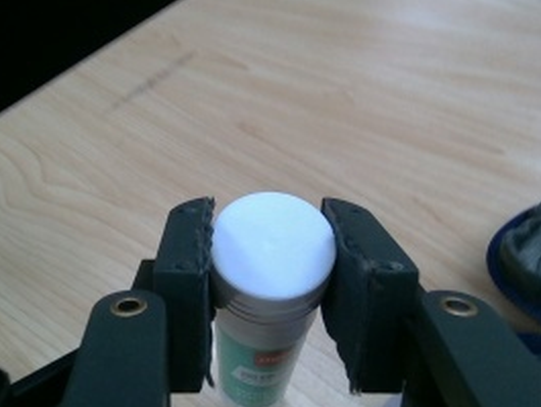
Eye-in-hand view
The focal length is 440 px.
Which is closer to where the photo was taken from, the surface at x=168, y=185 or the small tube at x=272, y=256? the small tube at x=272, y=256
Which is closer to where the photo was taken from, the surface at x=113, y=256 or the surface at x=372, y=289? the surface at x=372, y=289
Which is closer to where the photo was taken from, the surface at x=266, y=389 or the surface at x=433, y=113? the surface at x=266, y=389
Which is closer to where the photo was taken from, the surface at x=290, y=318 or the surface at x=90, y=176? the surface at x=290, y=318
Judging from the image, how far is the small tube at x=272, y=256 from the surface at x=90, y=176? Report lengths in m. 0.210 meters
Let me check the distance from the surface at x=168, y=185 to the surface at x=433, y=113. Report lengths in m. 0.168 meters
